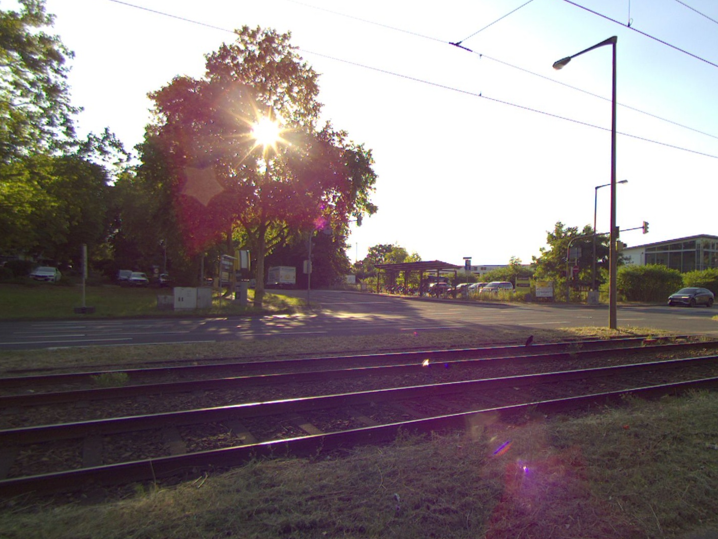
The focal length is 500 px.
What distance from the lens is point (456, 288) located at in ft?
177

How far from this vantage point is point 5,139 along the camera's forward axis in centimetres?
2493

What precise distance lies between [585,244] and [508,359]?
126 feet

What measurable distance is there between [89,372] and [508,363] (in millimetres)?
7353

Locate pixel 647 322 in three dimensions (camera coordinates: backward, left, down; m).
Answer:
(-19.65, -11.61, 2.06)

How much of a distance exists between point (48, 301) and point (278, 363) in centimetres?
2182

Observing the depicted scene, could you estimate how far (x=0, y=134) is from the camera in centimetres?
2407

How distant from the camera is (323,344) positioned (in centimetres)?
1108

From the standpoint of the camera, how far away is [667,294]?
143 ft

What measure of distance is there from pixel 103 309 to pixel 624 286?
150 ft

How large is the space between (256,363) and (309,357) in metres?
1.09

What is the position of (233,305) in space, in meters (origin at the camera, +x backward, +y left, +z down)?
(-28.16, 6.95, 1.92)

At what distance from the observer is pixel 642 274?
162 feet

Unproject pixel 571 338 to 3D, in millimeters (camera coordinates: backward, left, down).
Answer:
(-13374, -5791, 1794)

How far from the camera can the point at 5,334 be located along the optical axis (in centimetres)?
1452

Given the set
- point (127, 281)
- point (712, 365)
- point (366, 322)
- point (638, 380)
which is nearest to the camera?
point (638, 380)

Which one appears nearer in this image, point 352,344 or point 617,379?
point 617,379

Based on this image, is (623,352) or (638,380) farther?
(623,352)

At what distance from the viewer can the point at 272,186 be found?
38.4 meters

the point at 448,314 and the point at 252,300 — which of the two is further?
the point at 252,300

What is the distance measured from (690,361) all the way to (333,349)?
753 cm

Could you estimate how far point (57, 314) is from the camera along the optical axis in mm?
23130

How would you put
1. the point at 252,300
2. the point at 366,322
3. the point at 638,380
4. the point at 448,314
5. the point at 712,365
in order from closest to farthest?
the point at 638,380, the point at 712,365, the point at 366,322, the point at 448,314, the point at 252,300
